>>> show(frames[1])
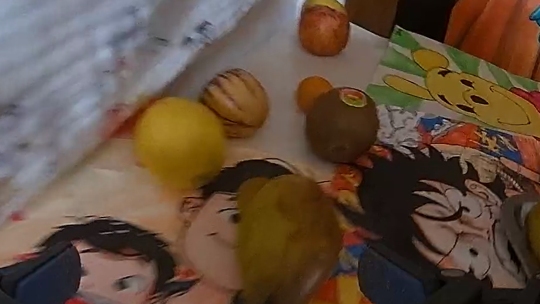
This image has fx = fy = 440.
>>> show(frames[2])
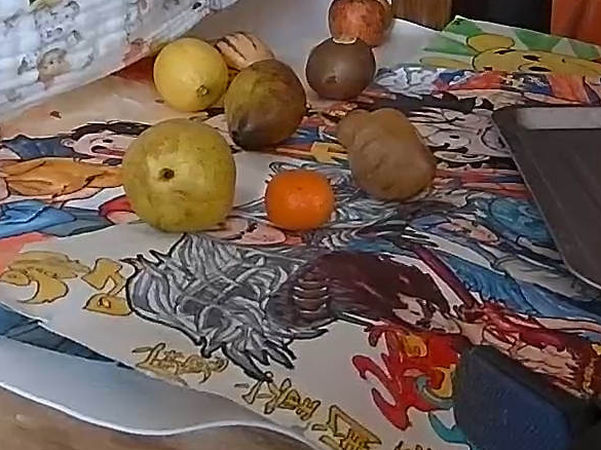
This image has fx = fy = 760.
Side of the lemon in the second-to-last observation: left.
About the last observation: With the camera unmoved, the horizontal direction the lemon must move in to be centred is right.
